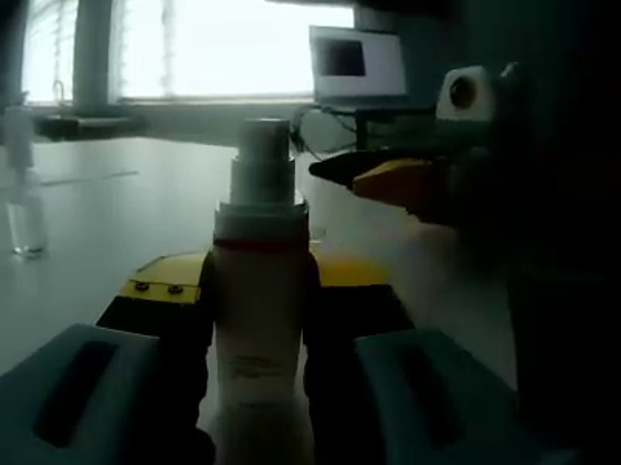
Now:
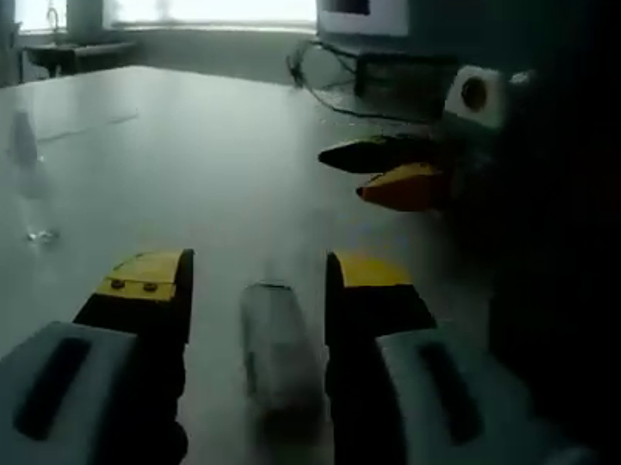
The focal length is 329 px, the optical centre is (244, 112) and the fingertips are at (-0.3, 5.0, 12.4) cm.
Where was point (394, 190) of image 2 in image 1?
[386, 182]
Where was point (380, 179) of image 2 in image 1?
[370, 172]
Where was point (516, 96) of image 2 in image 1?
[504, 90]
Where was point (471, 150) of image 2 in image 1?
[465, 148]
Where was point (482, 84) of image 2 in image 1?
[470, 82]
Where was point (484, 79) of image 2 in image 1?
[471, 77]
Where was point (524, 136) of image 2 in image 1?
[512, 134]
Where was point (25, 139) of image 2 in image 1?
[21, 148]
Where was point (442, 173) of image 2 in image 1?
[433, 164]
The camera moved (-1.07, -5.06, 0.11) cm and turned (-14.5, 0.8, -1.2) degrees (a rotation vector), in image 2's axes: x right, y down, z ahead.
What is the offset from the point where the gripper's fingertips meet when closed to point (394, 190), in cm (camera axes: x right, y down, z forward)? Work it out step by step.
Match in image 1: (386, 182)
Lens distortion: large, but it mostly cancels out here
Without the rotation = (386, 182) rotated by (14.5, -0.8, 1.2) degrees = (377, 100)
Parallax in y = 100 - 190 = -90 px
Pixels from centre = 100 - 112 = -12 px
Depth = (focal length × move down - pixels from centre × move ahead) / parallax = (329 × (-5.06) - (-12) × 0.11) / (-90) = (-1664.74 - (-1.32)) / (-90) = -1663.42 / (-90) = 18.5 cm
Right of the camera ≈ 9.4 cm
Down from the camera ≈ 4.9 cm
From the fingertips = (right, down, depth) - fingertips = (9.4, 4.9, 18.5) - (-0.3, 5.0, 12.4) = (9.7, -0.1, 6.1) cm
Would closing now pinch that exact spot? no
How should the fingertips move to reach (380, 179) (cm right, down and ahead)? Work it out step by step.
Match in image 1: (370, 172)
Lens distortion: small
Without the rotation = (370, 172) rotated by (14.5, -0.8, 1.2) degrees = (363, 90)
Parallax in y = 90 - 179 = -89 px
Pixels from centre = 90 - 112 = -22 px
Depth = (focal length × move down - pixels from centre × move ahead) / parallax = (329 × (-5.06) - (-22) × 0.11) / (-89) = (-1664.74 - (-2.42)) / (-89) = -1662.32 / (-89) = 18.7 cm
Right of the camera ≈ 8.4 cm
Down from the camera ≈ 4.2 cm
From the fingertips = (right, down, depth) - fingertips = (8.4, 4.2, 18.7) - (-0.3, 5.0, 12.4) = (8.7, -0.8, 6.3) cm
Would closing now pinch that exact spot? no
